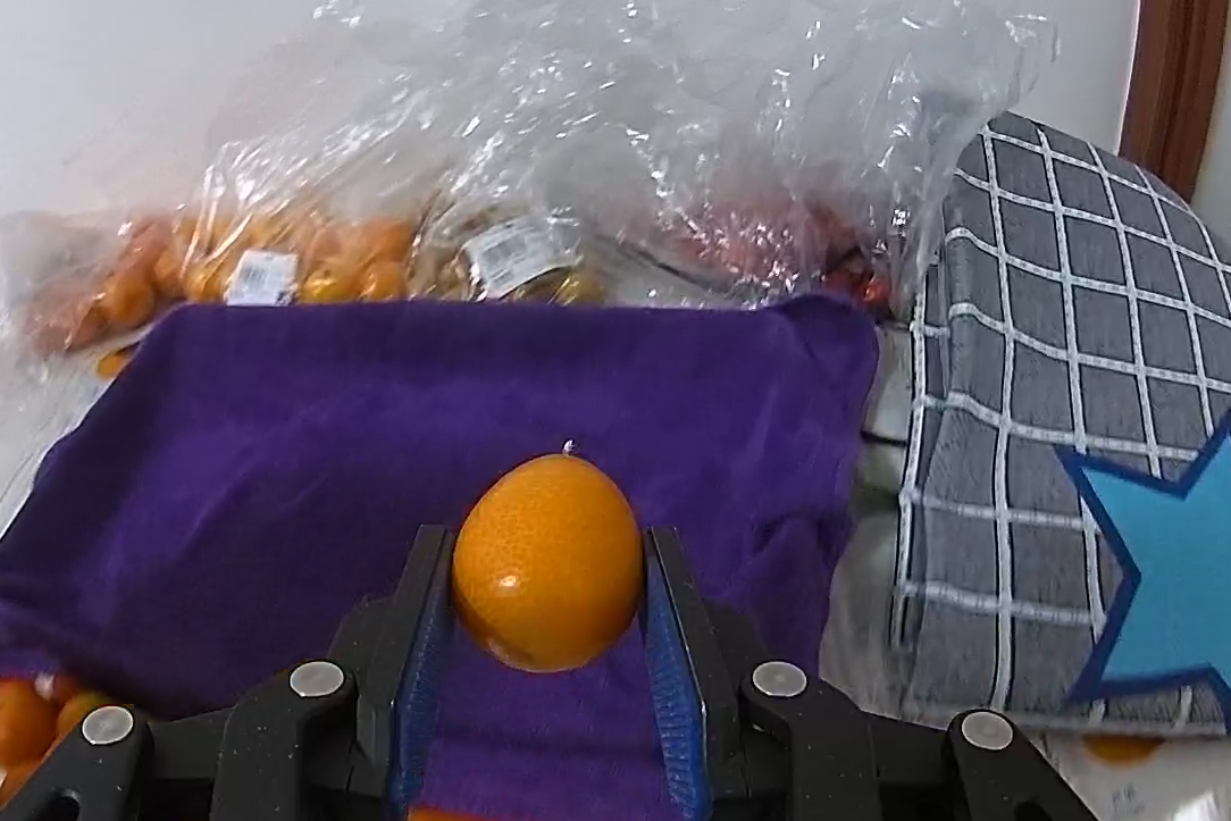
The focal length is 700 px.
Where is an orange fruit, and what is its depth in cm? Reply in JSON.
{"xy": [549, 546], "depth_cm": 10.4}
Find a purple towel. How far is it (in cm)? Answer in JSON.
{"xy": [252, 479], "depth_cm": 29.7}
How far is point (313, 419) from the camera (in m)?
0.327
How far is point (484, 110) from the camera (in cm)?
38.2
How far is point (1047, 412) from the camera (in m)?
0.238
